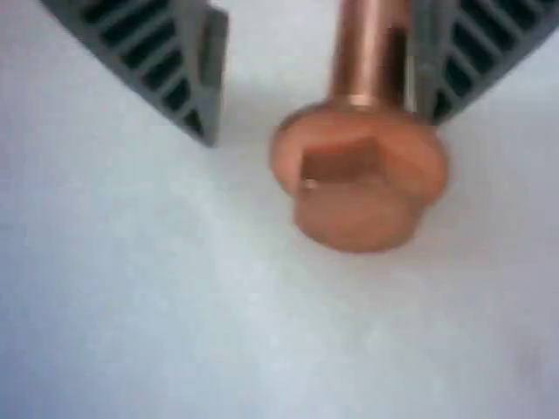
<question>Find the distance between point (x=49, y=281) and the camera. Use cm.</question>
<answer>16.1cm from the camera.</answer>
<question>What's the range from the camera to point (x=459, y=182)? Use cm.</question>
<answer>Somewhere near 13.9cm.</answer>
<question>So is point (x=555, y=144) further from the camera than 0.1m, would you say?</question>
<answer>yes</answer>
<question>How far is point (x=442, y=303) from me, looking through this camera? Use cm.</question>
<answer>Approximately 16.4cm.</answer>
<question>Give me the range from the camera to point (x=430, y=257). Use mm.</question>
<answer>154mm from the camera.</answer>
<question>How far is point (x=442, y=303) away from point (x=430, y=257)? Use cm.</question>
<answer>approx 2.4cm</answer>
